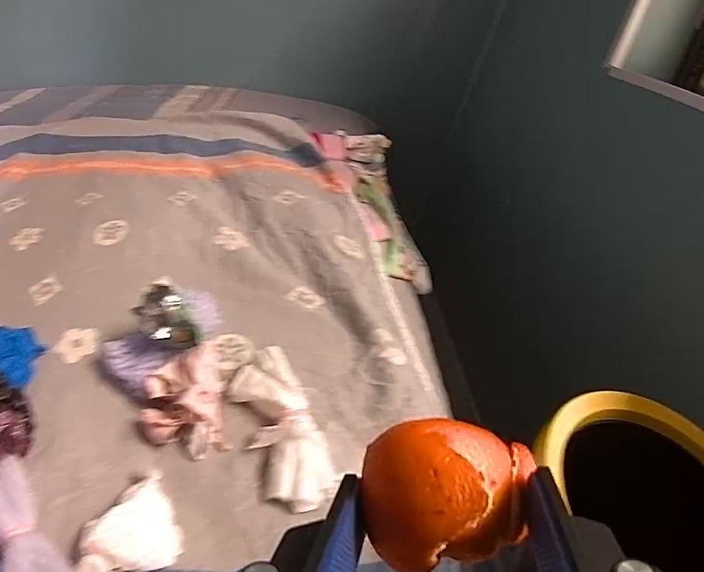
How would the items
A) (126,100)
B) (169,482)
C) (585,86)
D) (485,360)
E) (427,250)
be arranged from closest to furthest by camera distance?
1. (169,482)
2. (585,86)
3. (485,360)
4. (126,100)
5. (427,250)

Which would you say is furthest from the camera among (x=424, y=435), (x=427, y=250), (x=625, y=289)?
(x=427, y=250)

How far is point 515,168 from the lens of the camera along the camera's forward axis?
1156 mm

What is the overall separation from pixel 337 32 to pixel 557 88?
0.837 m

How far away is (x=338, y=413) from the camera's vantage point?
15.53 inches

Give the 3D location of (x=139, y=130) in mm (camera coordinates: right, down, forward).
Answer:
(-415, -308, 809)

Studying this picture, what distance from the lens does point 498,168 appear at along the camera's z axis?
1256 mm

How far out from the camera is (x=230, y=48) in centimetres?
149.5

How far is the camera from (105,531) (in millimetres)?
234

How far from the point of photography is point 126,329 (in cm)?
43.8

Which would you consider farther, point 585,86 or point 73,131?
point 585,86

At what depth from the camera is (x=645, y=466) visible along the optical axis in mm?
386

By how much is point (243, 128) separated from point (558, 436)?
79.2 cm

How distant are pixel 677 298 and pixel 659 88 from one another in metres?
0.391

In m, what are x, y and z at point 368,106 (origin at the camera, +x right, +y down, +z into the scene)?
(0.038, -0.659, 1.641)

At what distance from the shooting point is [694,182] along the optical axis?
1.816 feet

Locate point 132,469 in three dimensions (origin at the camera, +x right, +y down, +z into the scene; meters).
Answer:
(-0.174, 0.128, 0.311)

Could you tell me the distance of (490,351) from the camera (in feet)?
3.662

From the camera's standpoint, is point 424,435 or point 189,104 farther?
point 189,104

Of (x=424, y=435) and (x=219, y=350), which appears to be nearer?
(x=424, y=435)

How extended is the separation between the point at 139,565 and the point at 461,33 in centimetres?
173.3

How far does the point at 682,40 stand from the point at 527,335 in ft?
2.572

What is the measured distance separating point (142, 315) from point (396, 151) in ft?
4.921
